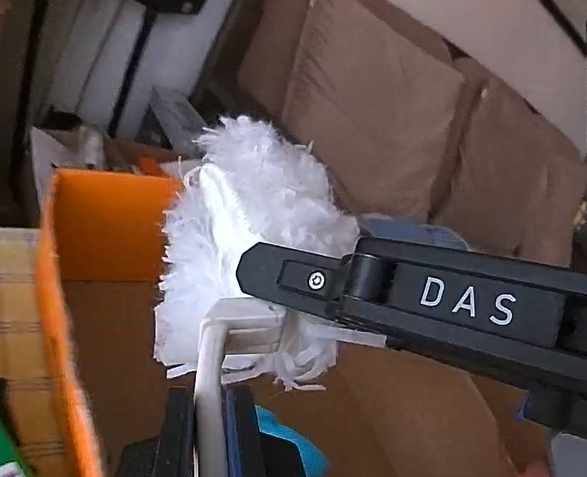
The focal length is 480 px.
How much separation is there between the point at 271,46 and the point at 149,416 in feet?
2.968

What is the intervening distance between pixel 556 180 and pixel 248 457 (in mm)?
1956

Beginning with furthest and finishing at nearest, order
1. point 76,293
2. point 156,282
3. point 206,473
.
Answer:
point 156,282 > point 76,293 > point 206,473

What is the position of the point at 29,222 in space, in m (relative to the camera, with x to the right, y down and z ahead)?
(-0.374, -0.029, 0.616)

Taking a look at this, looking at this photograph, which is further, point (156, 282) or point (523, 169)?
point (523, 169)

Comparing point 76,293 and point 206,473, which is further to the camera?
point 76,293

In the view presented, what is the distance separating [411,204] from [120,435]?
1028 millimetres

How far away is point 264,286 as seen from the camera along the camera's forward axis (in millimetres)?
139

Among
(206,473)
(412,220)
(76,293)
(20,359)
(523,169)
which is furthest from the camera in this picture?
(523,169)

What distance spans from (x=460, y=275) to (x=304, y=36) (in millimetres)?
965

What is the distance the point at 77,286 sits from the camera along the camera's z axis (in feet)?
1.069

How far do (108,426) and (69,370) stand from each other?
3.79 inches

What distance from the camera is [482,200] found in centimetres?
146.1

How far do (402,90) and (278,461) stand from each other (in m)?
1.108

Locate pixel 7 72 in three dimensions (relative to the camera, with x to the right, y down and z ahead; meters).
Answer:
(-0.510, -0.323, 0.741)

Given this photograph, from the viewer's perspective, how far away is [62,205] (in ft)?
0.945

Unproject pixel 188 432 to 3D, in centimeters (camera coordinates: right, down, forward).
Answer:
(-2.1, 4.0, 9.3)

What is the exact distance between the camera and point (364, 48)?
100.4 cm

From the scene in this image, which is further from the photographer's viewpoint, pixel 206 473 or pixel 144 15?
pixel 144 15

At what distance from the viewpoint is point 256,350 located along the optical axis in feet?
0.488

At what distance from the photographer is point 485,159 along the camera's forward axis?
142.0 centimetres

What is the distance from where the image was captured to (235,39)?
3.444 ft

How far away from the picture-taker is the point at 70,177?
0.918 feet
